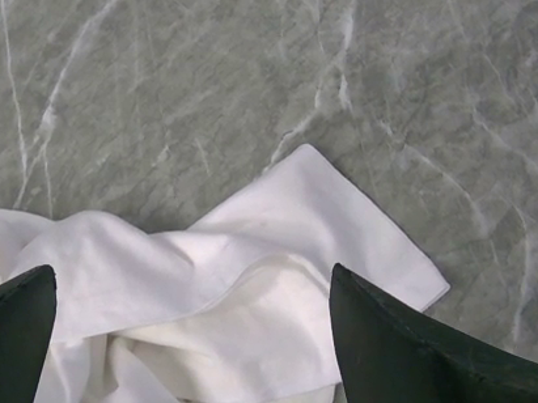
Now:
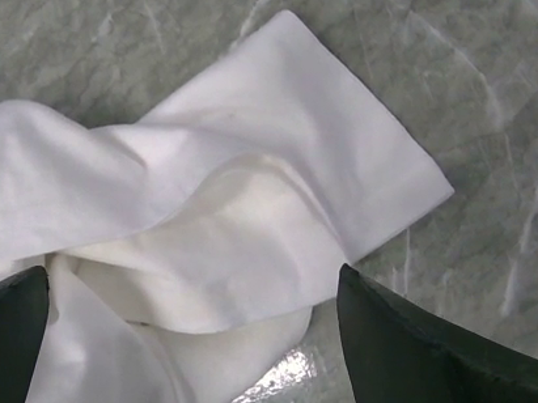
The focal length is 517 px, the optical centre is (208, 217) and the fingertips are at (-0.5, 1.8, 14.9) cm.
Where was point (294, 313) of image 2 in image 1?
[317, 392]
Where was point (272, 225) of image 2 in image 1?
[298, 315]
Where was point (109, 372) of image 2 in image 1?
out of view
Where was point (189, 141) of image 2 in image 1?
[229, 244]
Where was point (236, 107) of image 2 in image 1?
[267, 218]
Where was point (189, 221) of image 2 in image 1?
[228, 310]
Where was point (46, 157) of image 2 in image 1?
[113, 255]
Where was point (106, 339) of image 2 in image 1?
out of view
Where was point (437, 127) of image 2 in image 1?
[433, 235]
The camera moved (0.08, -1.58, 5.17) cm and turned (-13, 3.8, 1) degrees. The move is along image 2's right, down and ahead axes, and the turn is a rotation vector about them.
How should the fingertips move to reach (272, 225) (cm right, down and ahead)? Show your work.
In image 1: (298, 315)
Lens distortion: small
With the camera's turn undone = (298, 315) rotated by (13, -3.8, -1) degrees = (262, 195)
Disparity in y = 195 - 225 = -30 px
Pixels from centre = 195 - 217 = -22 px
Depth = (focal length * move down - pixels from centre * move ahead) / disparity = (517 * (-1.58) - (-22) * 5.17) / (-30) = (-816.86 - (-113.74)) / (-30) = -703.12 / (-30) = 23.4 cm
Right of the camera = (x - centre x) * depth / focal length = (272 - 208) * 23.4 / 517 = 2.9 cm
Down from the camera = (y - centre y) * depth / focal length = (225 - 217) * 23.4 / 517 = 0.4 cm
Offset = (right, down, depth) - fingertips = (2.9, 0.4, 23.4) - (-0.5, 1.8, 14.9) = (3.4, -1.4, 8.5) cm
Would closing now pinch that exact spot? no
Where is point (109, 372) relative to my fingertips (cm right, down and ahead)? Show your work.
In image 1: out of view, so can't triangulate
Depth: about 21.5 cm
Right of the camera = (x - centre x) * depth / focal length = (109 - 208) * 21.5 / 517 = -4.1 cm
Down from the camera = (y - centre y) * depth / focal length = (372 - 217) * 21.5 / 517 = 6.4 cm
Offset = (right, down, depth) - fingertips = (-4.1, 6.4, 21.5) - (-0.5, 1.8, 14.9) = (-3.6, 4.6, 6.6) cm
Would closing now pinch that exact spot? no
